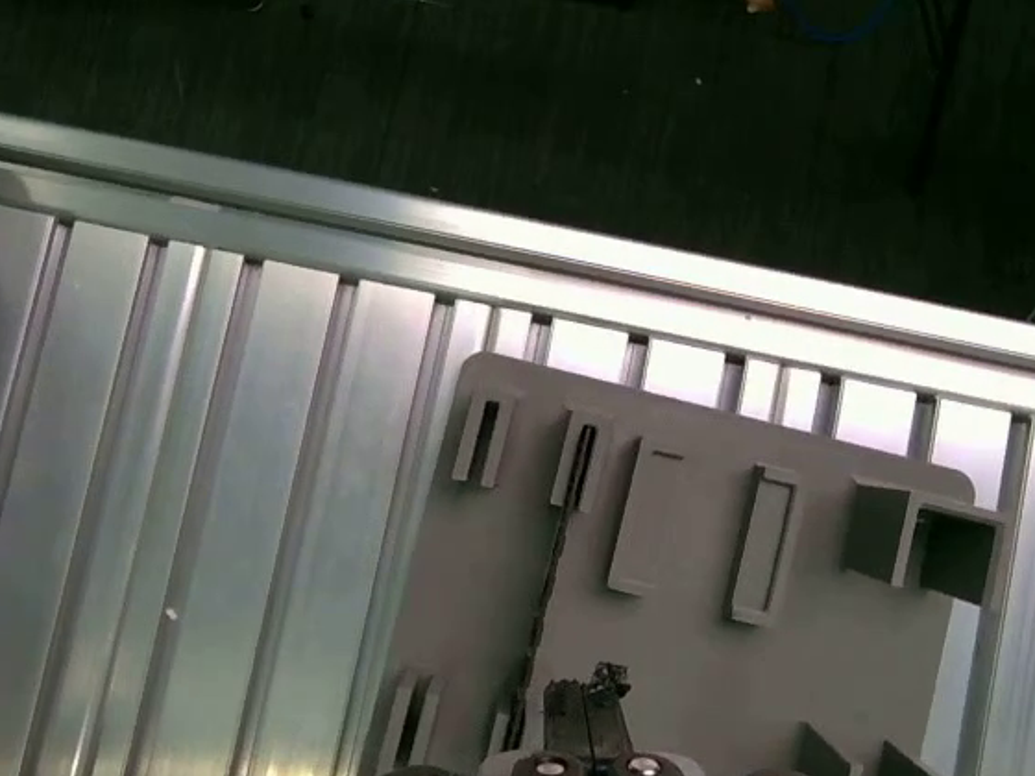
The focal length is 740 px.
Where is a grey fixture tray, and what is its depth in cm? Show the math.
Position in the image: (769, 573)
Endpoints: (415, 559), (936, 675)
Apparent span = √((936 − 415)² + (675 − 559)²) = 534 px
Physical span ≈ 20.6 cm
Distance = focal length × physical span ÷ apparent span = 740 × 20.6 ÷ 534 = 28.5 cm
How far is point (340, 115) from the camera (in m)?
1.11
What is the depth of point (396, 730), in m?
0.26
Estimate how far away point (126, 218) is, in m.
0.29
